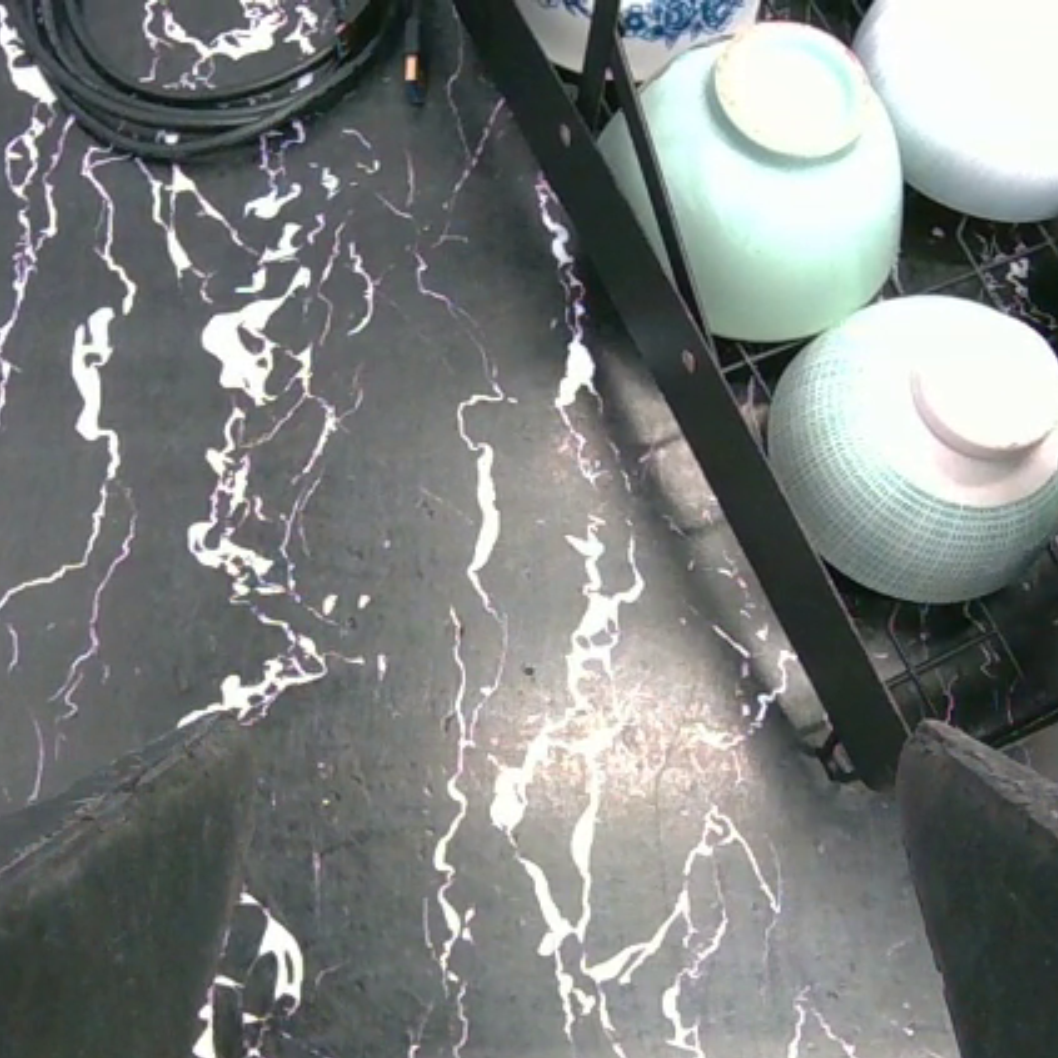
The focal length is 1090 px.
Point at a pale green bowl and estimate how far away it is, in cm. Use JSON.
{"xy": [769, 123], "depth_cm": 35.3}
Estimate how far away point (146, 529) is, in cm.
37.8
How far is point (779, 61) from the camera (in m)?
0.353
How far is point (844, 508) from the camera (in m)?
0.366
